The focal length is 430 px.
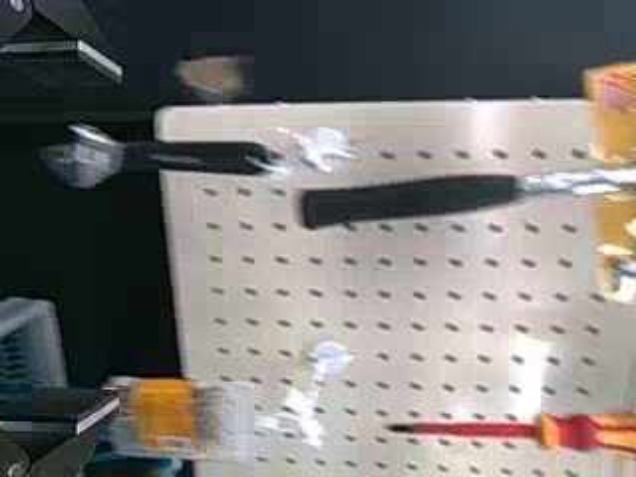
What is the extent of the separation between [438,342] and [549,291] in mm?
102

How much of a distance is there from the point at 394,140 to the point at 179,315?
24.5 centimetres

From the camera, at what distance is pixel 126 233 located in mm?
393

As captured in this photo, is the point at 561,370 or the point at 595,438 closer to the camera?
the point at 595,438

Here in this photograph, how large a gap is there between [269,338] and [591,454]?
0.312 metres

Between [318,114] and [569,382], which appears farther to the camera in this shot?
[569,382]

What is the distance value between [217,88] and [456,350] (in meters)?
0.309

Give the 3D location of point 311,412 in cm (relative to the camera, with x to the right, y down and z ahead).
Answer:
(-0.6, 16.4, 40.4)

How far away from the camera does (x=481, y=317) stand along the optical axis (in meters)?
0.364

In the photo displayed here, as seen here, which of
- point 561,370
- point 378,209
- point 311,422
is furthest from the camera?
point 311,422

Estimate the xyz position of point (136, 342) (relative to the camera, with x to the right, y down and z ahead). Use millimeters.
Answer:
(-175, 101, 418)

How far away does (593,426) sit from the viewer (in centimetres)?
27.8

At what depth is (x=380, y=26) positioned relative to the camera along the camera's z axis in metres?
0.351

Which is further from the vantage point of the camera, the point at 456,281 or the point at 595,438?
the point at 456,281

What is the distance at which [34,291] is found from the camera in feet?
1.357

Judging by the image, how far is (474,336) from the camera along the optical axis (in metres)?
0.368

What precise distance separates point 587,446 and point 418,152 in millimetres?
235

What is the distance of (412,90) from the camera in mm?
356

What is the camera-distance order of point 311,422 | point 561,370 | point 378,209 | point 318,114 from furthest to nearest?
point 311,422 > point 561,370 > point 318,114 > point 378,209

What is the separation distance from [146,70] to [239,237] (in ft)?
0.555

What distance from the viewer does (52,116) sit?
37.8cm

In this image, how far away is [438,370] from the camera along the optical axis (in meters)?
0.379

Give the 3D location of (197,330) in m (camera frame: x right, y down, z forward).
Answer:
(-0.110, 0.085, 0.397)
